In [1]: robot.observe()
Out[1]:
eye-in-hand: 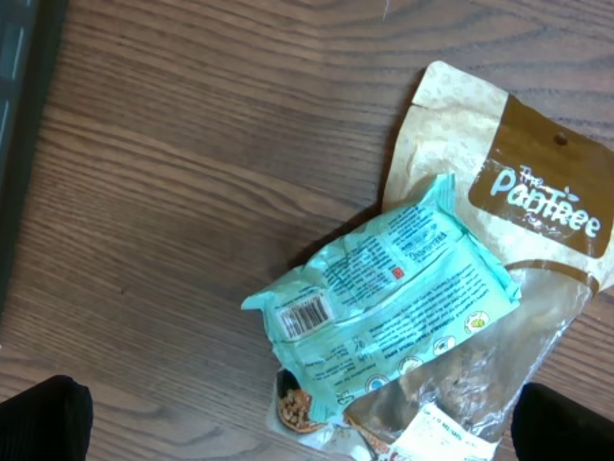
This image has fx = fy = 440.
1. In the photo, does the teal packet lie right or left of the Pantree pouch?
left
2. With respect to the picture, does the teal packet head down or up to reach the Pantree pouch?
up
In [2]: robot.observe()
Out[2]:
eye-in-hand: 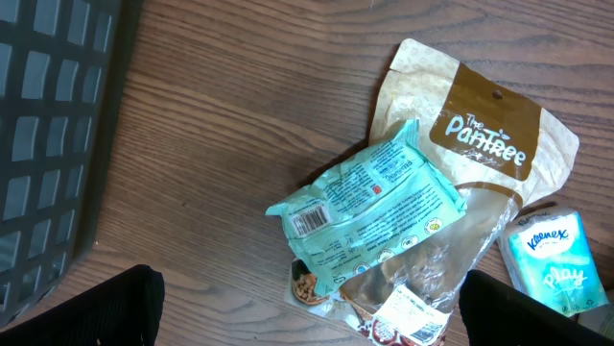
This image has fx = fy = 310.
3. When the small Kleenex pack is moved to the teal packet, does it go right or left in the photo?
left
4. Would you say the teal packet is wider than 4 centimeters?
Yes.
